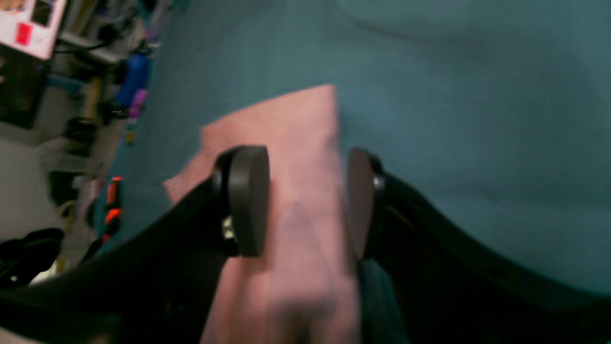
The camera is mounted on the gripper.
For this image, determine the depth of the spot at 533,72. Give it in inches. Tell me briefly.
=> Seen from the camera, the spot at 533,72 lies at a depth of 4.2 inches.
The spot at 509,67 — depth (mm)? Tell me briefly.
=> The z-distance from the camera to the spot at 509,67 is 113 millimeters.
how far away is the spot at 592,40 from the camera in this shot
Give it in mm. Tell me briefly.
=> In camera coordinates, the spot at 592,40 has a depth of 96 millimeters.
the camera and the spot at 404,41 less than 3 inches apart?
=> No.
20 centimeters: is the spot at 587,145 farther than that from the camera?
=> No.
